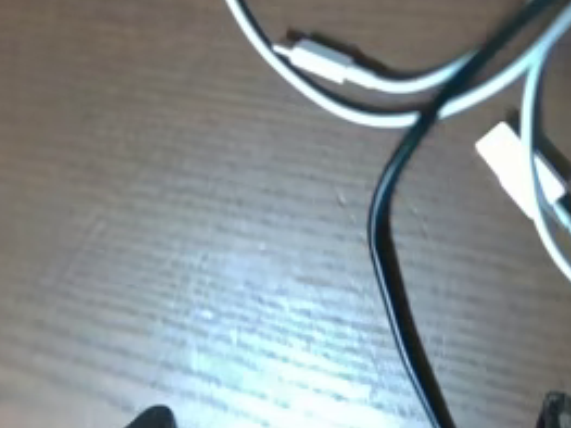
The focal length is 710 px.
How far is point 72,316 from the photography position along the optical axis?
254mm

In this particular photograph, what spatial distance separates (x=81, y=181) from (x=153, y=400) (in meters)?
0.080

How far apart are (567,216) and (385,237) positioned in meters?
0.054

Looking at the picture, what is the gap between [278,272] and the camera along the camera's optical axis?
228 millimetres

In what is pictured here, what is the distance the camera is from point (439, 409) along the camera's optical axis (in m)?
0.220

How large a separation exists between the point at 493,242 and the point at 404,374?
0.051 metres

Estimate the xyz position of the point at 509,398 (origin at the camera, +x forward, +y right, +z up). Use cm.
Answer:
(21.3, 7.0, -5.7)

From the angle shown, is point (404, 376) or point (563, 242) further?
point (404, 376)

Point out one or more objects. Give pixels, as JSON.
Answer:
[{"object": "thin black cable", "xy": [398, 303]}]

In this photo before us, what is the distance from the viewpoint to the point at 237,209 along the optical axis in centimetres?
22.9

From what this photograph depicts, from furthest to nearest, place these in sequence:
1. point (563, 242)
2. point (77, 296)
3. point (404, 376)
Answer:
point (77, 296), point (404, 376), point (563, 242)

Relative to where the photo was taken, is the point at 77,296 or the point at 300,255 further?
the point at 77,296

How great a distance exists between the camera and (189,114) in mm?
228

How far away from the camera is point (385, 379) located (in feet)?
0.735

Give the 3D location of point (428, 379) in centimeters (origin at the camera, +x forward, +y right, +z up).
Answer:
(22.0, 4.6, -5.2)

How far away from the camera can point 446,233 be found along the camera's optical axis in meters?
0.210

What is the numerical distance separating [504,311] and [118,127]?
13.7cm

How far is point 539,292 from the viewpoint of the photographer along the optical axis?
0.205 m
